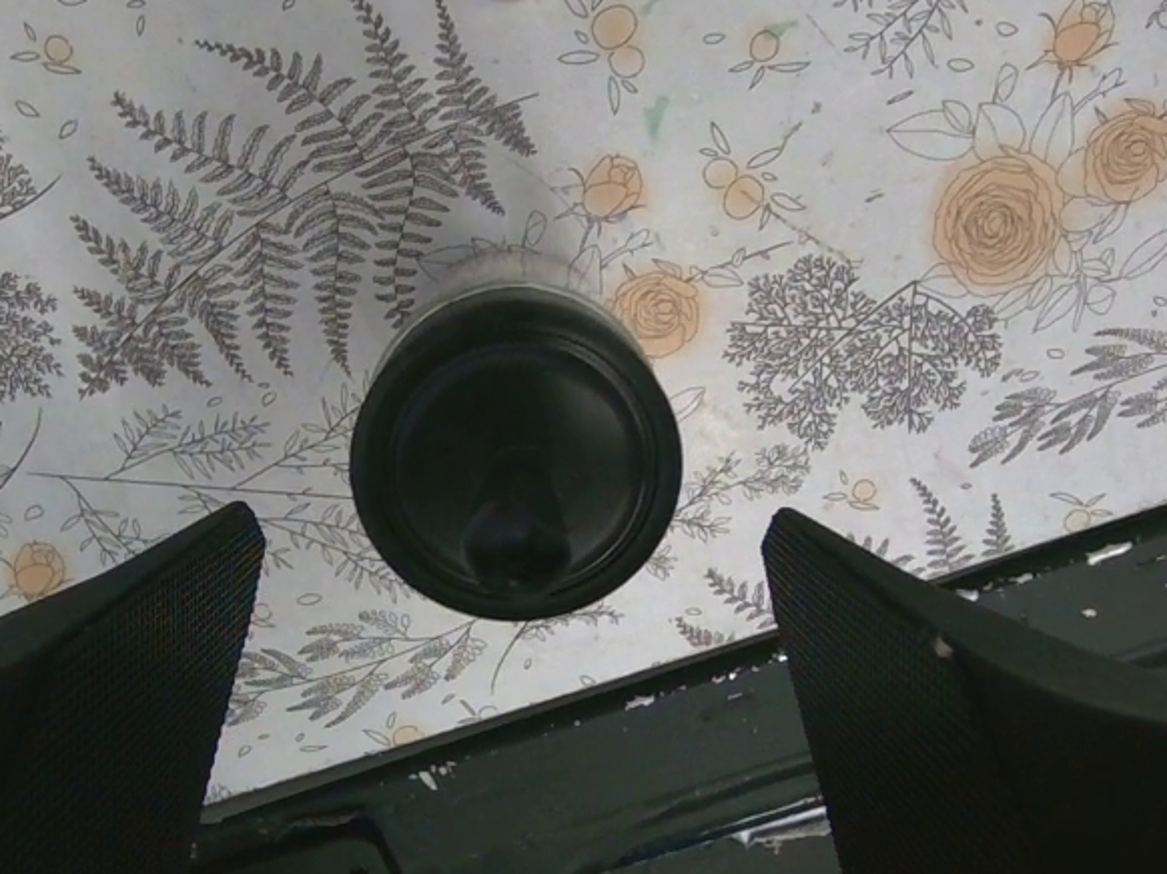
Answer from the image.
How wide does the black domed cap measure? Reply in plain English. It measures about 6.1 cm.
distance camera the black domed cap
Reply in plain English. It's roughly 15.4 cm from the lens.
